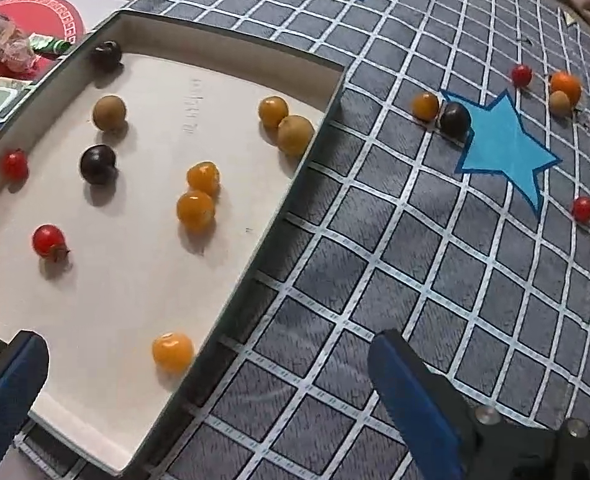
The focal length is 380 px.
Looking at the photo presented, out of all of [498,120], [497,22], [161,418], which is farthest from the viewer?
[497,22]

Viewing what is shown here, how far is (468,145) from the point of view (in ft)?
0.934

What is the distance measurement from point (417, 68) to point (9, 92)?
22.28 inches

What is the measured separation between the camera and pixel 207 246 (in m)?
0.227

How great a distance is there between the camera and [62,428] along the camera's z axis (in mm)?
165

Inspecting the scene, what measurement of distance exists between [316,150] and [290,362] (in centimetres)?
14.5

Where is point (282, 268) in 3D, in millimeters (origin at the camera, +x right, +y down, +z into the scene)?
(-7, 17, 229)

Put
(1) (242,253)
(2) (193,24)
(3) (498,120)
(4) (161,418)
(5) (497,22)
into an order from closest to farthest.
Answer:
(4) (161,418), (1) (242,253), (2) (193,24), (3) (498,120), (5) (497,22)

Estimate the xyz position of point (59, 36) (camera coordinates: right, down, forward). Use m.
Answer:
(-0.447, -0.413, 0.576)

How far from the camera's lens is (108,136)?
9.89 inches

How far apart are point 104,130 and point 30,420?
0.684ft

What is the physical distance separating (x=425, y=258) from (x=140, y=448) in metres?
0.199

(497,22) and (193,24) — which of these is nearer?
(193,24)

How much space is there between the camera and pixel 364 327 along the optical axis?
0.221 metres

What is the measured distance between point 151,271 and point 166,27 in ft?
0.683

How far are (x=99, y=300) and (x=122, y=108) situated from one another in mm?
138

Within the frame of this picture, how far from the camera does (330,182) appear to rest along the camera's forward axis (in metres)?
0.256

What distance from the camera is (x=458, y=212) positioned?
255 mm

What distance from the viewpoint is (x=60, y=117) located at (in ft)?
0.839

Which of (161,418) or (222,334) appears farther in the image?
(222,334)

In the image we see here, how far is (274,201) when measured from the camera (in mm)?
244

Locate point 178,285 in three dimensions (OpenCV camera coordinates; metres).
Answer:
(-0.067, 0.027, 0.215)

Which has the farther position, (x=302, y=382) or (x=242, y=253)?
(x=242, y=253)
